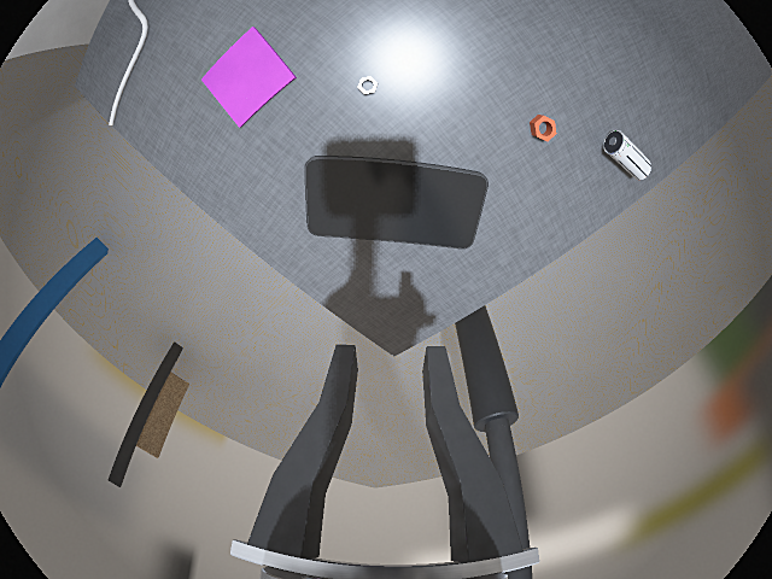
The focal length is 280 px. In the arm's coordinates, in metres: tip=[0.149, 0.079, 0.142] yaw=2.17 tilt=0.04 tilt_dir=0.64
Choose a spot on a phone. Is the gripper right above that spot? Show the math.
Phone: at (393, 200)
Spot straight below the gripper: (392, 222)
Error right in the picture: about 0.001 m
Error up in the picture: about 0.020 m
Picture right, in the arm's axes = (cos(yaw), sin(yaw)) = (cos(2.17), sin(2.17)) = (-0.564, 0.826)
Picture up, in the arm's axes = (-sin(yaw), cos(yaw)) = (-0.826, -0.564)
Move = error right * picture right + error up * picture up = 0.001 * (-0.564, 0.826) + 0.020 * (-0.826, -0.564) = (-0.017, -0.010) m
Goal = tip + move = (0.149, 0.079) + (-0.017, -0.010) = (0.132, 0.069) m
Distance to move = sqrt((-0.017)^2 + (-0.010)^2) = 0.01972 m
Lined up (within 0.02 m)? 0.01972 < 0.02, so yes
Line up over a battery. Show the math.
Battery: at (627, 155)
Spot straight below the gripper: (392, 222)
Error right in the picture: about 0.203 m
Error up in the picture: about 0.094 m
Picture right, in the arm's axes = (cos(yaw), sin(yaw)) = (cos(2.17), sin(2.17)) = (-0.564, 0.826)
Picture up, in the arm's axes = (-sin(yaw), cos(yaw)) = (-0.826, -0.564)
Move = error right * picture right + error up * picture up = 0.203 * (-0.564, 0.826) + 0.094 * (-0.826, -0.564) = (-0.192, 0.115) m
Goal = tip + move = (0.149, 0.079) + (-0.192, 0.115) = (-0.043, 0.194) m
Distance to move = sqrt((-0.192)^2 + 0.115^2) = 0.224 m
Lined up already (within 0.02 m)? 0.224 >= 0.02, so no
